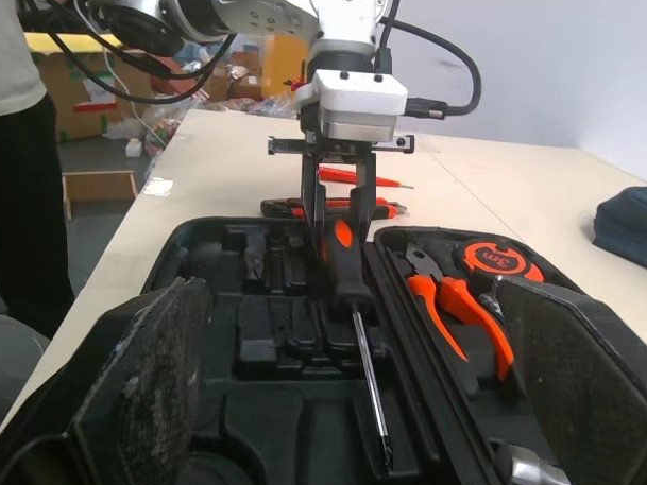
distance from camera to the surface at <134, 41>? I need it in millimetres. about 340 millimetres
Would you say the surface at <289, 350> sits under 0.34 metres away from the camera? yes
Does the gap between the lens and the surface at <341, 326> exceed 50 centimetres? no
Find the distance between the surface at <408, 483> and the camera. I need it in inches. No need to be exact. about 7 inches
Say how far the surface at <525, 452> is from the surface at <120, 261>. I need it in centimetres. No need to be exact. about 28 centimetres
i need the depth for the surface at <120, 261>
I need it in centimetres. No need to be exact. about 30 centimetres
